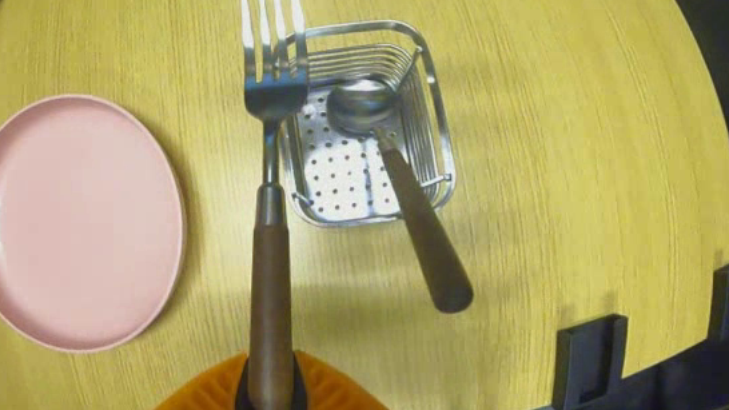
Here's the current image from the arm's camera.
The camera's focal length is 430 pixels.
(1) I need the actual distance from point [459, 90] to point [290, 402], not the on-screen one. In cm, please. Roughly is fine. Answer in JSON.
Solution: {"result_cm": 25}
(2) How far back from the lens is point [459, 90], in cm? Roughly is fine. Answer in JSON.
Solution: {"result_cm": 28}
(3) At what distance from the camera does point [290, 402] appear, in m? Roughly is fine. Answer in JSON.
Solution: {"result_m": 0.10}
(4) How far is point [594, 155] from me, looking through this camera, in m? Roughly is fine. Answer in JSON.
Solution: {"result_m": 0.29}
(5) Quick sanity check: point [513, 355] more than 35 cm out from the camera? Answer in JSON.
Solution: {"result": false}
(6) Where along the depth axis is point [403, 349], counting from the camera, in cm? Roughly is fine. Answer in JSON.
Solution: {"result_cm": 26}
